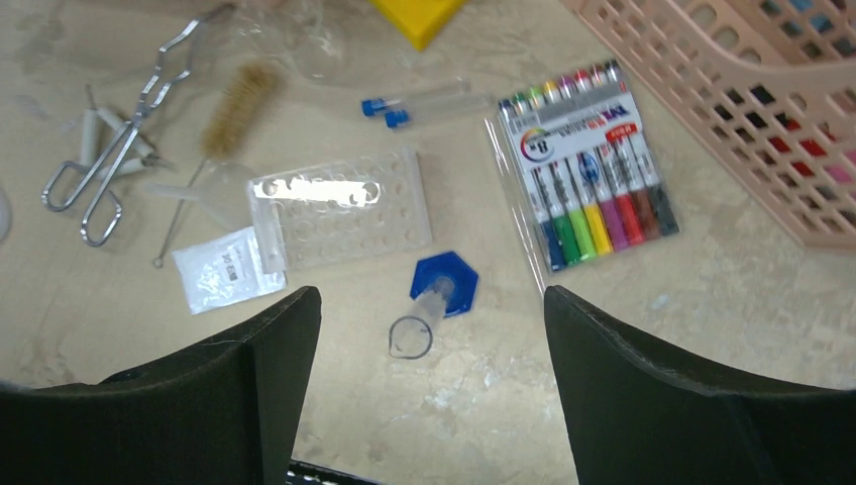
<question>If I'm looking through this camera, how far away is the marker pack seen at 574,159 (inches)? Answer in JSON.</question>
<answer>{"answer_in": 13.2}</answer>
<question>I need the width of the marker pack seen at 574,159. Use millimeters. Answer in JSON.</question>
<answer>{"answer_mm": 109}</answer>
